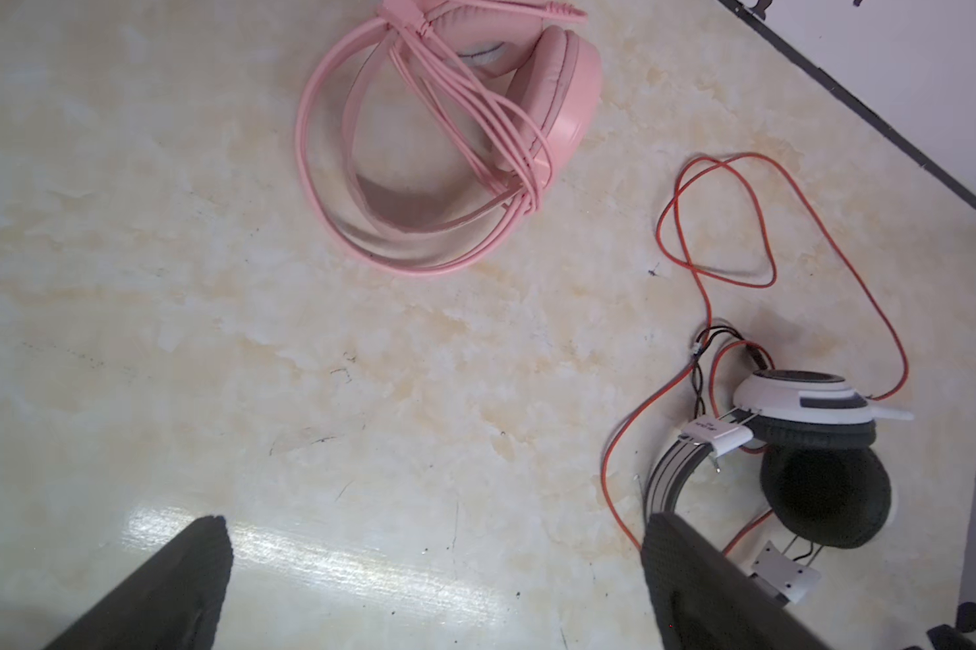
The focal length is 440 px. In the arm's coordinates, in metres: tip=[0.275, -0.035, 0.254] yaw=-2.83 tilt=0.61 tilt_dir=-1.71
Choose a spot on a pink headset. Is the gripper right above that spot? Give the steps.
Pink headset: pixel (462, 29)
Where the gripper would land: (331, 393)
Gap right in the image ~ 0.072 m
Gap up in the image ~ 0.221 m
Image right, in the arm's axes = (cos(yaw), sin(yaw)) = (cos(-2.83), sin(-2.83)) = (-0.952, -0.307)
Image up, in the arm's axes = (-sin(yaw), cos(yaw)) = (0.307, -0.952)
Move = gap right * image right + gap up * image up = 0.072 * (-0.952, -0.307) + 0.221 * (0.307, -0.952) = (-0.001, -0.232) m
Target = tip + move = (0.275, -0.035) + (-0.001, -0.232) = (0.274, -0.267) m
Length of the move = sqrt((-0.001)**2 + (-0.232)**2) = 0.232 m
Lined up (within 0.02 m)? 0.232 >= 0.02, so no
